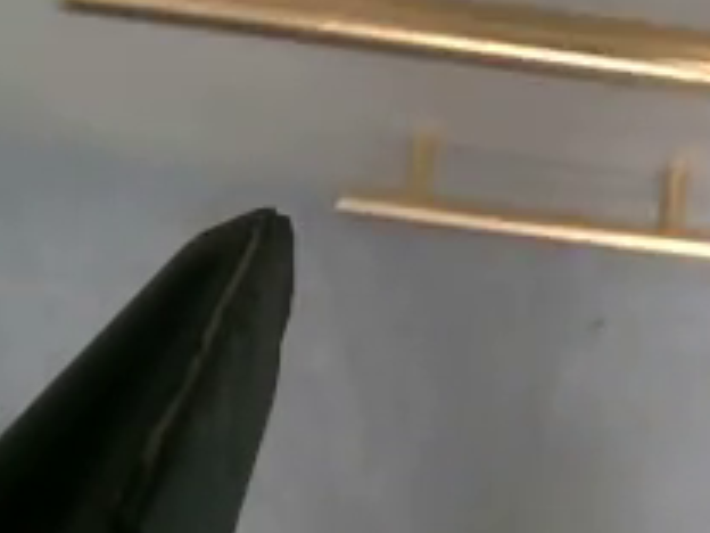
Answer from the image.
If I drew a straight line from the surface at (459, 312) to the surface at (370, 398), how long would it be? Measure in metres.
Answer: Approx. 0.063m.
Quick one: the surface at (459, 312) or the surface at (663, 216), which is farther out from the camera?
Answer: The surface at (459, 312).
Find the distance between the surface at (459, 172) and the camera. Measure in metres.
Answer: Approx. 0.413m.
